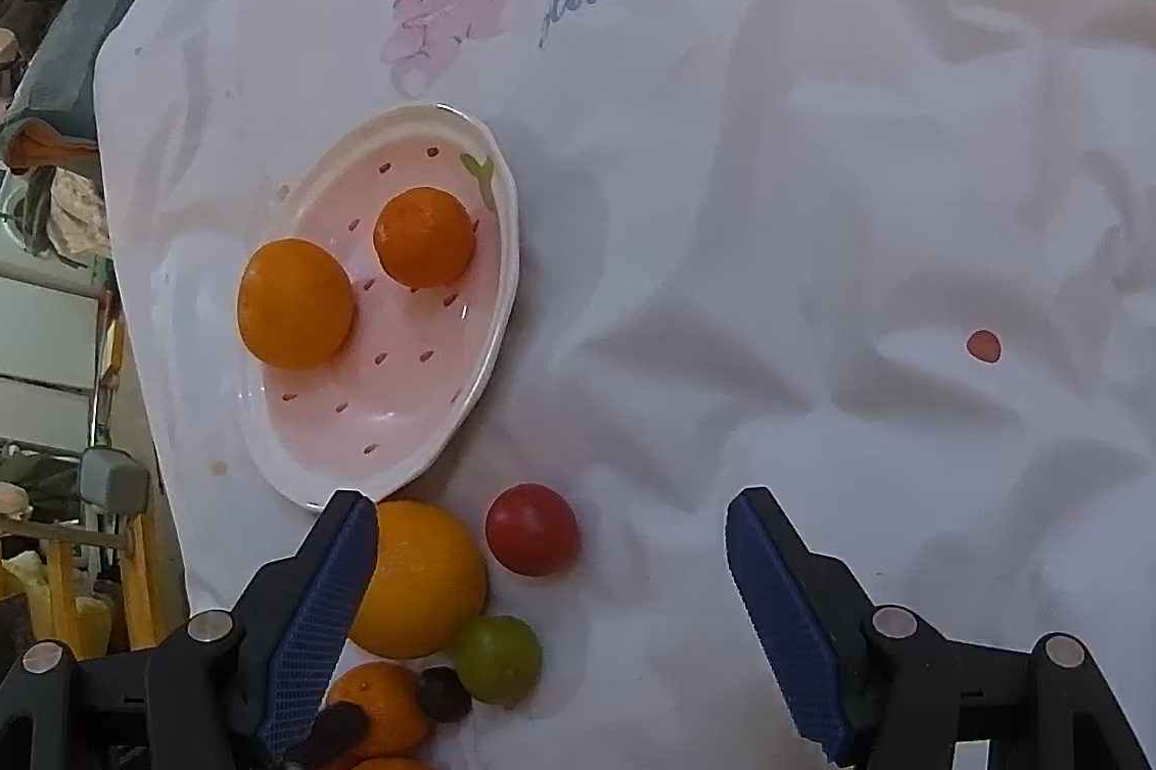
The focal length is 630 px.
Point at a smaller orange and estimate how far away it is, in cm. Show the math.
Pixel: (425, 232)
Endpoints: (373, 237), (474, 237)
Apparent size = 474 − 373 = 101 px
Real size ≈ 4.4 cm
Depth = focal length × real size ÷ apparent size = 630 × 4.4 ÷ 101 = 27.4 cm
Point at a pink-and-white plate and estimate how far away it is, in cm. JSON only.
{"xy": [363, 422], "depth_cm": 28.7}
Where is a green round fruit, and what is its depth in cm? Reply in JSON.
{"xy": [500, 652], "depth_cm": 19.3}
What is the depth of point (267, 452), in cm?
28.9
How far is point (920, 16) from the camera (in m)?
0.16
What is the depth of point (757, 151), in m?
0.19
